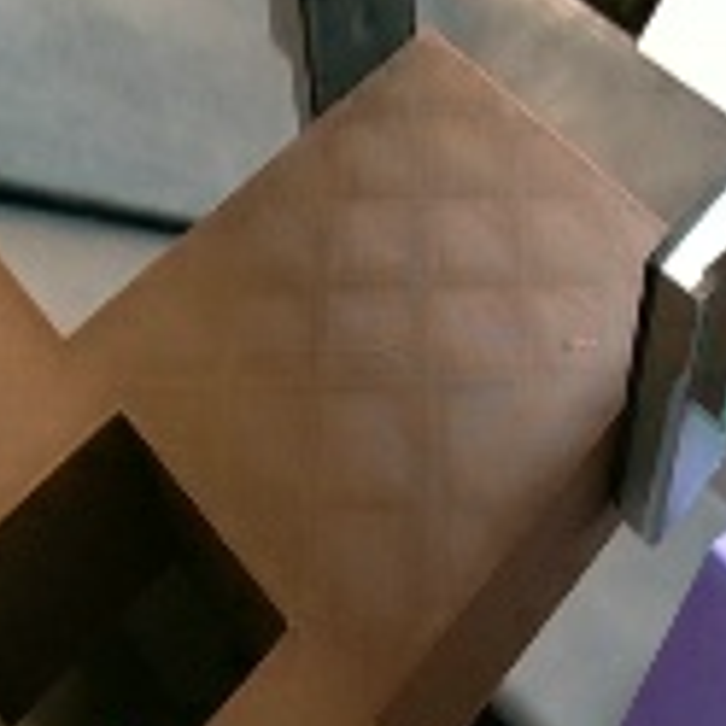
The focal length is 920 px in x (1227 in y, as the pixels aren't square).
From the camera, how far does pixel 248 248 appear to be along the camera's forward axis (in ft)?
0.450

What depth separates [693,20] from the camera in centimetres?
221.6

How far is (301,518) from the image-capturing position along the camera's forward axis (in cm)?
11.4

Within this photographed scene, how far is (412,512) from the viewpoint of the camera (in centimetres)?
11.4

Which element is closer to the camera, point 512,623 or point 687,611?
point 512,623

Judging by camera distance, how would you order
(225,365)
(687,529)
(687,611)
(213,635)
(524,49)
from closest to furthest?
(225,365) → (213,635) → (687,611) → (687,529) → (524,49)

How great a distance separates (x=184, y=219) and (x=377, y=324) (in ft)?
0.879

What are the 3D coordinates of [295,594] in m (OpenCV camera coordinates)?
(-0.008, 0.021, 0.109)

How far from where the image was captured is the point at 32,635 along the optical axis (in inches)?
5.11

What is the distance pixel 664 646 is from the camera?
24.2 centimetres

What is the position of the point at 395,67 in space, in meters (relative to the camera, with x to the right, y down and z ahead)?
(0.006, -0.036, 0.155)

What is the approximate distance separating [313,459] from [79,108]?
26.3cm

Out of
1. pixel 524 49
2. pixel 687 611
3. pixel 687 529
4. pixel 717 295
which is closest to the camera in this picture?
pixel 717 295

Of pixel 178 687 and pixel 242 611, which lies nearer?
pixel 242 611

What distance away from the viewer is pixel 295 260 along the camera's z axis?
136 mm

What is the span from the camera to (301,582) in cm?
11.0

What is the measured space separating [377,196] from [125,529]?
52 millimetres

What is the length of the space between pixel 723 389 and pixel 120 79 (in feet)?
0.998

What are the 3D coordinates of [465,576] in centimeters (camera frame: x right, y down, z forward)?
(1.2, 2.0, 10.9)

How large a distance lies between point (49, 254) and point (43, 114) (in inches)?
1.76

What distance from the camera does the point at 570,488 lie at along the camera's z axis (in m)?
0.118

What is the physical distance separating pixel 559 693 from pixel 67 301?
0.575 ft
